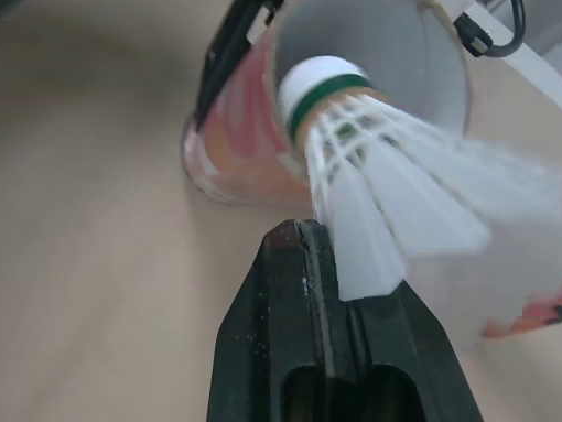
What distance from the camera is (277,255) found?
7.2 cm

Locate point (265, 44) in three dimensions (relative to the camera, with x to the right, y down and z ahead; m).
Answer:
(-0.005, -0.048, 0.124)

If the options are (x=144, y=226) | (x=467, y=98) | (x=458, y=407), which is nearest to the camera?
(x=458, y=407)

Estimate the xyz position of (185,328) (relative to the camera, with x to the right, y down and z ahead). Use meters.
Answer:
(-0.045, 0.055, 0.203)

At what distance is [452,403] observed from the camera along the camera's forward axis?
0.057 meters

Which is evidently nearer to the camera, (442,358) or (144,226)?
(442,358)

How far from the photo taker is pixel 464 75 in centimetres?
14.0

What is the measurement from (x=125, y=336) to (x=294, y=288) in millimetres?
146

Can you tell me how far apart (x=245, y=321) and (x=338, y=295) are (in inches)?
0.58

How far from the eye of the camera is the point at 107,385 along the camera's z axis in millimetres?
176

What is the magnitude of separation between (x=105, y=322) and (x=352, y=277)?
150 millimetres

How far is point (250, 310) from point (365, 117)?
5.0cm

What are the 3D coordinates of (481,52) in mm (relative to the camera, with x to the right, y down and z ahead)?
(88, -70, 186)

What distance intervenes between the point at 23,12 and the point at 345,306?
0.817 feet

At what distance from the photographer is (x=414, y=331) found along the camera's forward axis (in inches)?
2.48

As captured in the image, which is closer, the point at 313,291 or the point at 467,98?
the point at 313,291

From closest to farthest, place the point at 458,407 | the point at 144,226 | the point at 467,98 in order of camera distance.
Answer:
1. the point at 458,407
2. the point at 467,98
3. the point at 144,226

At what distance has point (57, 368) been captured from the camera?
6.65 inches

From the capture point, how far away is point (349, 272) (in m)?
0.069

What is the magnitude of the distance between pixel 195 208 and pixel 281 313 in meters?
0.177

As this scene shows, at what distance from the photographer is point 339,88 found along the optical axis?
107mm

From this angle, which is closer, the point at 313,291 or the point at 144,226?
the point at 313,291

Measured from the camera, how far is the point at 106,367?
0.585 feet
